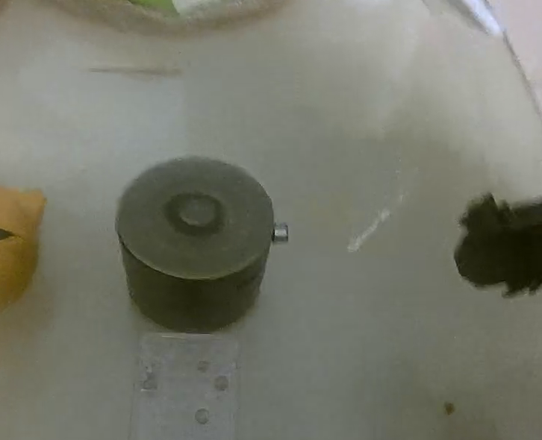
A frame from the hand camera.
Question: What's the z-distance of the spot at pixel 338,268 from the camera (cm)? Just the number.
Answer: 24.9

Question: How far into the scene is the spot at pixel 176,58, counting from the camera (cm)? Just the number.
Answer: 34.2

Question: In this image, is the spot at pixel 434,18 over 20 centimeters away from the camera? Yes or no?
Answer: Yes.

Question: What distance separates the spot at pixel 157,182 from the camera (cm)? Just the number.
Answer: 21.0

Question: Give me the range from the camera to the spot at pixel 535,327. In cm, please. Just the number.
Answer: 24.7

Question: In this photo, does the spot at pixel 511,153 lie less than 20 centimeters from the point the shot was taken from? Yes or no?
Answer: No.

